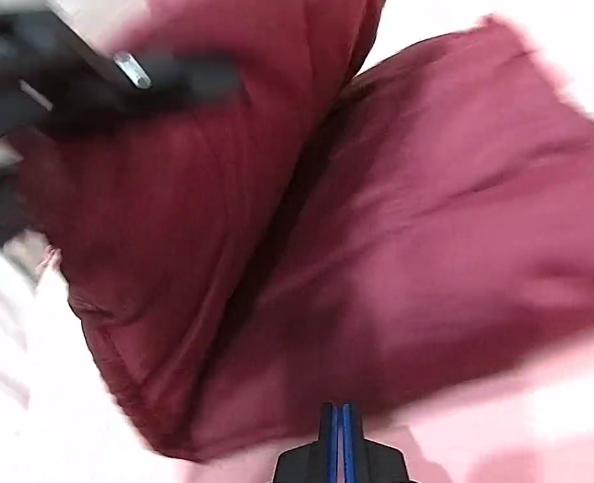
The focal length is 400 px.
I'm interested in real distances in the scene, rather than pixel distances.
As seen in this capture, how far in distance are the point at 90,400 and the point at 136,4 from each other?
0.640 m

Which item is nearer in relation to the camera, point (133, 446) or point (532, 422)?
point (532, 422)

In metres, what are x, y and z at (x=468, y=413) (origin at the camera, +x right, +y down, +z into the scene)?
(0.064, 0.063, 0.129)

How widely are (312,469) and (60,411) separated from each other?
0.562 metres

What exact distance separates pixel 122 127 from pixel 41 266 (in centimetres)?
100.0

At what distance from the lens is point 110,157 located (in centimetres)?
11.3

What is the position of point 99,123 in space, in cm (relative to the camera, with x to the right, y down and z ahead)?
(-5.9, -3.8, 10.7)

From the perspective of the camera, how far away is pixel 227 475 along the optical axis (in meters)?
0.184

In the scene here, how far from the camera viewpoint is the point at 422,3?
520mm

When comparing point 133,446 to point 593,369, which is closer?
point 593,369

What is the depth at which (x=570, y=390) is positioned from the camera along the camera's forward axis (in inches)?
4.23

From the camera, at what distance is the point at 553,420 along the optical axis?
10.5 centimetres

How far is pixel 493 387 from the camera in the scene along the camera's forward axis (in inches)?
5.07

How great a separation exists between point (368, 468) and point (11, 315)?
0.995 metres

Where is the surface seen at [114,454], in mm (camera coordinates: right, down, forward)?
(-164, 174, 285)

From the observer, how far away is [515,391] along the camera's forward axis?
0.399ft

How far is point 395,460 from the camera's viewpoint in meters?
0.083

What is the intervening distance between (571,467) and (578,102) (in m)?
0.209

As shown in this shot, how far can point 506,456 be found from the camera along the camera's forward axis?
4.22 inches
